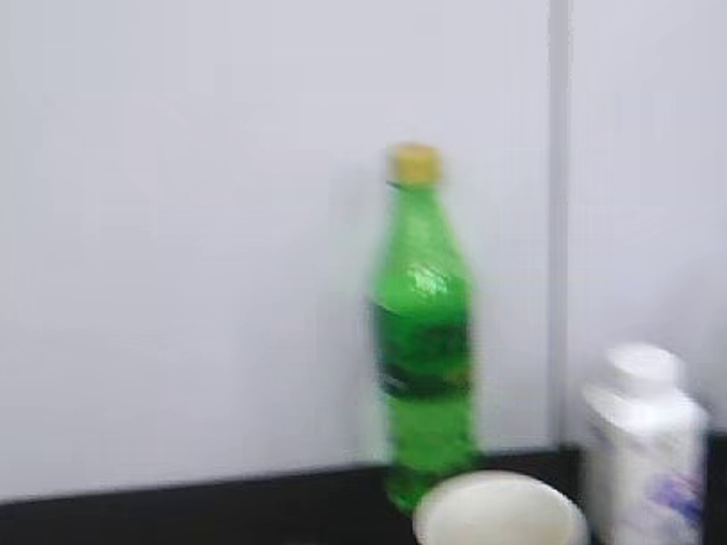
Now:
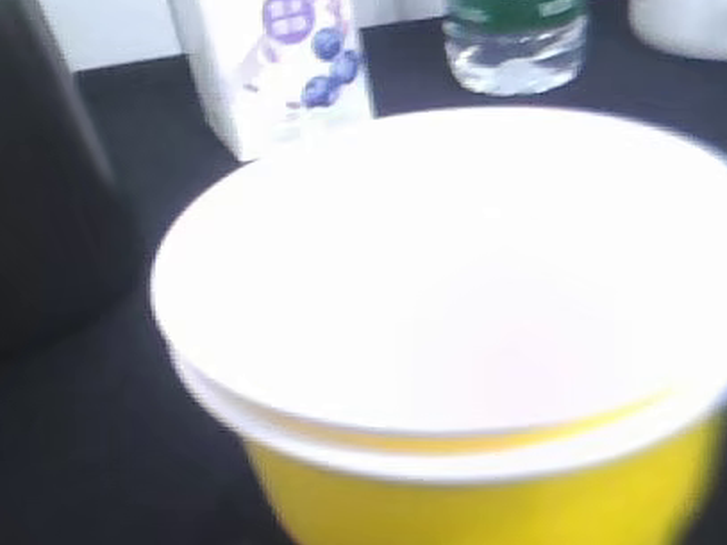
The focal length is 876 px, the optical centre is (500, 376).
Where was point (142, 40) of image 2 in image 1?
[532, 437]
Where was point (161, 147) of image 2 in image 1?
hidden
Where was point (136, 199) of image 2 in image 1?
out of view
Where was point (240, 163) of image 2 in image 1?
out of view
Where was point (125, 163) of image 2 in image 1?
out of view
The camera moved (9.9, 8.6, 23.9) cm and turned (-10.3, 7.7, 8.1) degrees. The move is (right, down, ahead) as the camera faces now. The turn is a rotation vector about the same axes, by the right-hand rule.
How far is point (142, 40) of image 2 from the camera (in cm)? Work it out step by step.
Match in image 1: (532, 437)
Lens distortion: small
With the camera's turn undone = (532, 437) rotated by (10.3, -7.7, -8.1) degrees = (411, 282)
Parallax in x = 411 - 142 = 269 px
Pixels from centre = 411 - 500 = -89 px
Depth = (focal length * move right - pixels from centre * move ahead) / parallax = (876 * 9.9 - (-89) * 23.9) / 269 = (8672.4 - (-2127.1)) / 269 = 10799.5 / 269 = 40.1 cm
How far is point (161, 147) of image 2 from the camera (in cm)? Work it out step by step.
Match in image 1: hidden, so can't triangulate
Depth by eye ~ 33.8 cm
